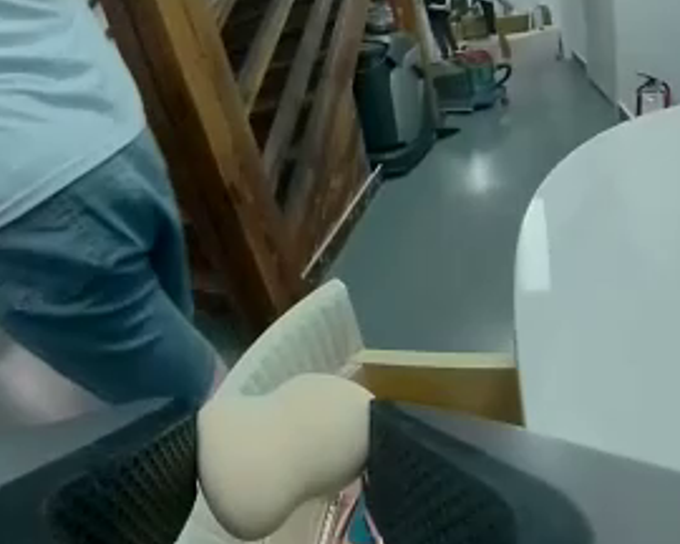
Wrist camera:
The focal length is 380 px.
Query: Which of the point at (363,308) and the point at (298,323) is at the greater distance from the camera?
Result: the point at (363,308)
Query: Give me the depth of the point at (270,389).
Result: 271 millimetres
Query: Find out if the point at (411,117) is farther than 4000 millimetres from the camera
Result: no
Query: Next, the distance between the point at (298,323) and the point at (363,308).
Result: 1088 millimetres
Query: Which is further into the scene, the point at (353,107) or the point at (328,464)?
Result: the point at (353,107)
Query: Camera distance of the point at (283,537)?
Result: 264 millimetres
